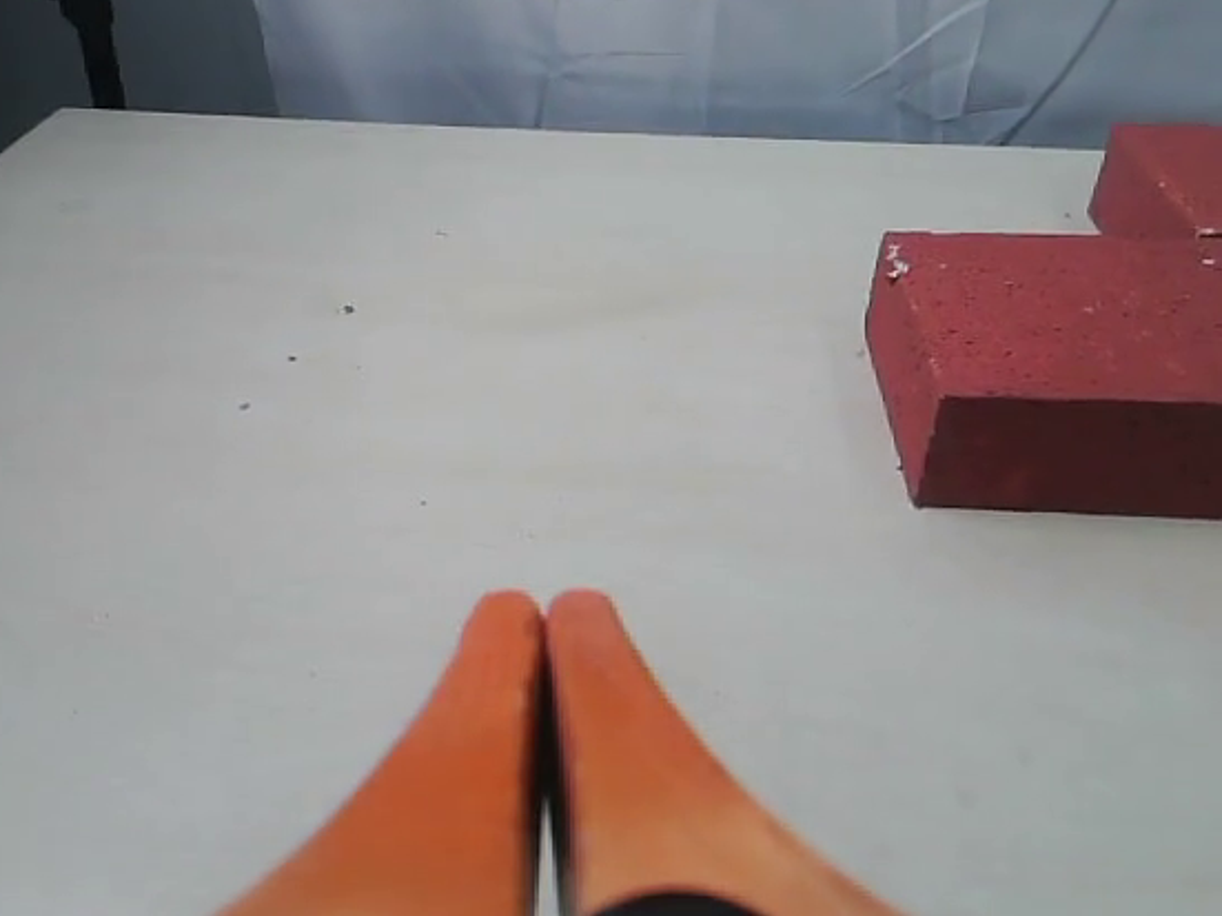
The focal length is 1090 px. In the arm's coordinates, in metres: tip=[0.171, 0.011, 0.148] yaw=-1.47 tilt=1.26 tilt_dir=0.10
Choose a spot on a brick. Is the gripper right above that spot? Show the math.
Brick: at (1058, 371)
Spot straight below the gripper: below the picture
Offset right in the picture ≈ 0.178 m
Offset up in the picture ≈ 0.220 m
Picture right, in the arm's axes = (cos(yaw), sin(yaw)) = (cos(-1.47), sin(-1.47)) = (0.101, -0.995)
Picture up, in the arm's axes = (-sin(yaw), cos(yaw)) = (0.995, 0.101)
Move = offset right × picture right + offset up × picture up = 0.178 × (0.101, -0.995) + 0.220 × (0.995, 0.101) = (0.237, -0.155) m
New position = tip + move = (0.171, 0.011) + (0.237, -0.155) = (0.408, -0.144) m
Distance to move = √(0.237² + (-0.155)²) = 0.283 m
Lined up (within 0.02 m)? 0.283 ≥ 0.02, so no
